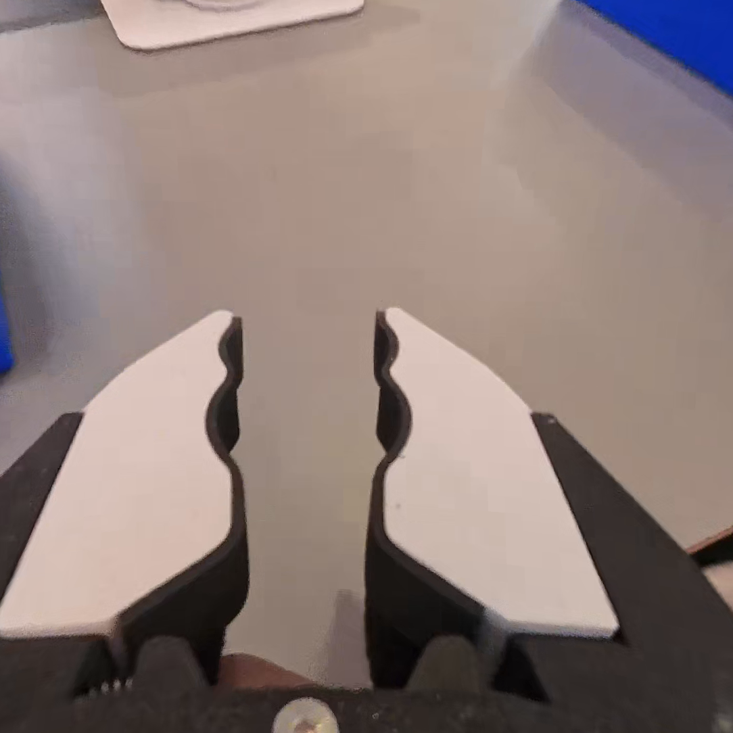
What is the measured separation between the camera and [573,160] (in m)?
0.357

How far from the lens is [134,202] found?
0.310 meters

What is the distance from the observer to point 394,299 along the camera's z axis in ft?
0.899

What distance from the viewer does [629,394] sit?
0.813ft

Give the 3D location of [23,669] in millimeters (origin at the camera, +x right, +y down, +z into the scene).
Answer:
(-37, 32, 55)

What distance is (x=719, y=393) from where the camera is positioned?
252 mm

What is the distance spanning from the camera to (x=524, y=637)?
64 millimetres

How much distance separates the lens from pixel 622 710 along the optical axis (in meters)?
0.058

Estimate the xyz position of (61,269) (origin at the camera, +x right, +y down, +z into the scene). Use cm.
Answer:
(-16.5, -5.2, 27.3)

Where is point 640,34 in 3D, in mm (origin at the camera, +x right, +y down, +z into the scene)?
(220, -275, 470)

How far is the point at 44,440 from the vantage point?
0.269 feet

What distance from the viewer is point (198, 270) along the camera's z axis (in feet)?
0.916
